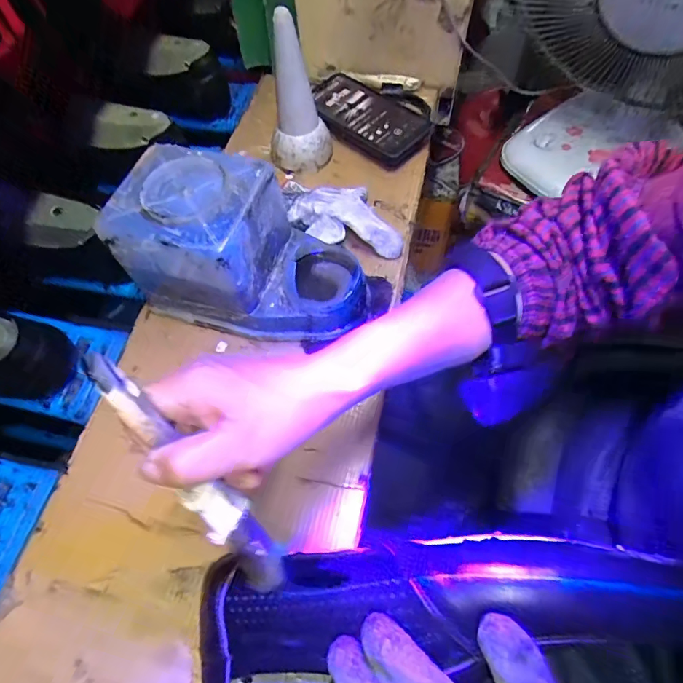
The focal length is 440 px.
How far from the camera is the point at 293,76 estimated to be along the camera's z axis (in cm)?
42.2

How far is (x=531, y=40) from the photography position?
57.9cm

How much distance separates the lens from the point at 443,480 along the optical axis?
0.575 m

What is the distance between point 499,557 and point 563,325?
0.154m

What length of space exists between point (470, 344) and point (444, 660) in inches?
6.66

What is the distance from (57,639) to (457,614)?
0.275 meters

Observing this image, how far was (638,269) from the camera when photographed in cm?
24.3

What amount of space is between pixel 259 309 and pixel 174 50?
0.392 m

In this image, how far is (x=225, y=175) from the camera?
33.2 centimetres

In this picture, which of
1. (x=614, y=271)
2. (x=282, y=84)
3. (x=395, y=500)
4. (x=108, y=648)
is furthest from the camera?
(x=395, y=500)

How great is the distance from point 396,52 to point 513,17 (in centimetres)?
17.9

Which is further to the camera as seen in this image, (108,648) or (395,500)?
(395,500)

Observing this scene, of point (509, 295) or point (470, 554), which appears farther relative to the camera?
point (509, 295)

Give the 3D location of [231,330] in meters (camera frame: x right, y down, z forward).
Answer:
(-0.099, -0.010, 0.395)

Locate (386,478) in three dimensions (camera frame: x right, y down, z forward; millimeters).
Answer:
(60, 182, 584)

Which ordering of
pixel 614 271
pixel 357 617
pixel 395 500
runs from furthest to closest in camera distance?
pixel 395 500 > pixel 614 271 > pixel 357 617

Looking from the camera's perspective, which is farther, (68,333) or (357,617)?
(68,333)

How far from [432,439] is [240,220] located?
39.9cm

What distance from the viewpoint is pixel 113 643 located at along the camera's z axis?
0.298 meters

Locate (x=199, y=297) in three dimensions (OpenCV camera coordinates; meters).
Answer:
(-0.119, -0.037, 0.369)

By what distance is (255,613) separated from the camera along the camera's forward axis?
238mm

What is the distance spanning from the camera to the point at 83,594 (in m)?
0.311

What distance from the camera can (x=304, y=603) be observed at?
23.1cm
